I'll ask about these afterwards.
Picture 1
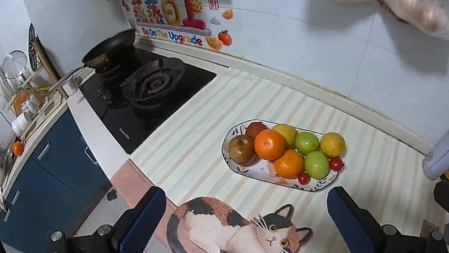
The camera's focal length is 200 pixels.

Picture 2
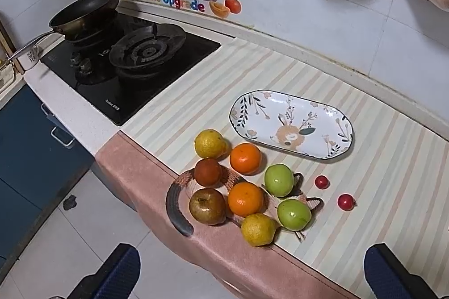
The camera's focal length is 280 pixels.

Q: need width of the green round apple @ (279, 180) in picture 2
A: Probably around 6.4 cm.
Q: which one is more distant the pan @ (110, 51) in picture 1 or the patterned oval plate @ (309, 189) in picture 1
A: It would be the pan.
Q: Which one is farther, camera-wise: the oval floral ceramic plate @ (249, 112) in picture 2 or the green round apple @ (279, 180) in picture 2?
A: That's the oval floral ceramic plate.
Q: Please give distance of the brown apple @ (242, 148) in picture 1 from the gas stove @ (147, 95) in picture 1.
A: approx 41.0 cm
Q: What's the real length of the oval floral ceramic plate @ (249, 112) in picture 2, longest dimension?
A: I make the oval floral ceramic plate @ (249, 112) in picture 2 about 28.5 cm.
